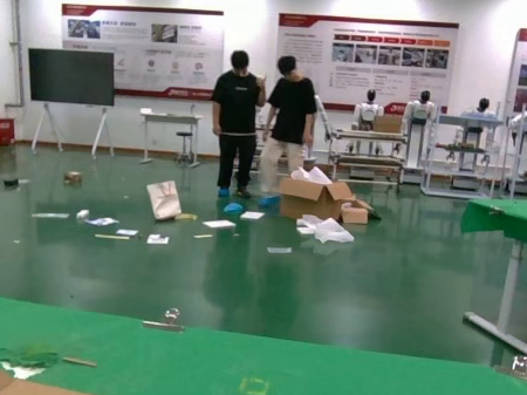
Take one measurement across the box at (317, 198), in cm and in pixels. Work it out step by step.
True size ~ 66.5 cm
Opposite edges: (280, 198), (350, 198)
Size in the image = 350 - 280 = 70 px
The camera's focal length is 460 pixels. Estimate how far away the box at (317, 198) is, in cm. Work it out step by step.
Distance from the camera = focal length * true size / size in the image = 460 * 66.5 / 70 = 437.0 cm
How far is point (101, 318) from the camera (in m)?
0.821
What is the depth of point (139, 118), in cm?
688.1
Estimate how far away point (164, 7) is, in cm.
650.3
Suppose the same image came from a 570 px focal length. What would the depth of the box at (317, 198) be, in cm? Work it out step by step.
Distance from the camera = focal length * true size / size in the image = 570 * 66.5 / 70 = 541.5 cm
